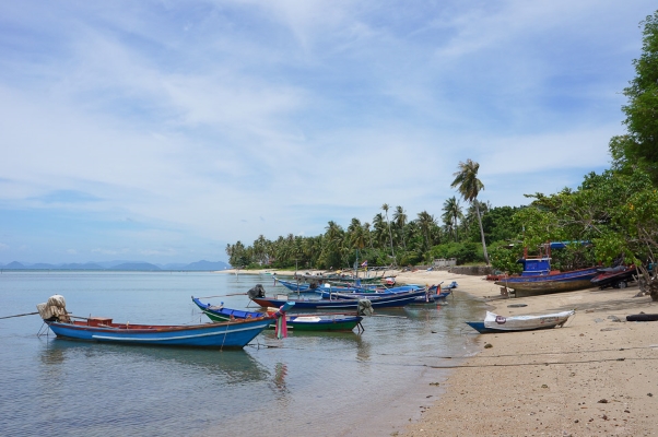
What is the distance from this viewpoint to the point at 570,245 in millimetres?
23875

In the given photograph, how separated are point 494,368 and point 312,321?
12359 millimetres

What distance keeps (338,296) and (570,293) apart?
15551 millimetres

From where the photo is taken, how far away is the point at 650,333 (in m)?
12.5

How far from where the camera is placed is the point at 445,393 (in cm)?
1045

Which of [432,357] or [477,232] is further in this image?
[477,232]

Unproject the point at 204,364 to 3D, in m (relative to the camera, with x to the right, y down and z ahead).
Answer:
(-4.26, 5.02, 16.80)

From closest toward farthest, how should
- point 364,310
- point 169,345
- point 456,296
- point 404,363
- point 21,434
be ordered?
point 21,434 < point 404,363 < point 169,345 < point 364,310 < point 456,296

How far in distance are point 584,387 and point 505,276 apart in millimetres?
28492

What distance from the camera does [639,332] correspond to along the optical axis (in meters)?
13.0

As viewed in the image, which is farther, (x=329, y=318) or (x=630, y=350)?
(x=329, y=318)

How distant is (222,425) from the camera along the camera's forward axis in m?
10.0

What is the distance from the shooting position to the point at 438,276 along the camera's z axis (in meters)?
61.6

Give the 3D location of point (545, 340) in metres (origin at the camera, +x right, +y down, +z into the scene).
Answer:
(6.57, 3.69, 14.79)

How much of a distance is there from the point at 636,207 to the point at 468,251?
4997 centimetres

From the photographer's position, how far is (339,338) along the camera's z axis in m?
21.8

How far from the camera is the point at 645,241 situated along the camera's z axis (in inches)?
787

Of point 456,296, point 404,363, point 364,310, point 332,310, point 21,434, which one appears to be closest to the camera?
point 21,434

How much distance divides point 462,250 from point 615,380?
60836 millimetres

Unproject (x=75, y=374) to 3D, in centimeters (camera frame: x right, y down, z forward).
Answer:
(-825, 508, 1592)

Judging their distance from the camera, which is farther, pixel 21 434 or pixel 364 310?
pixel 364 310

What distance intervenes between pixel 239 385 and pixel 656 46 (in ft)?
90.9

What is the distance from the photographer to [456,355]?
15.3 metres
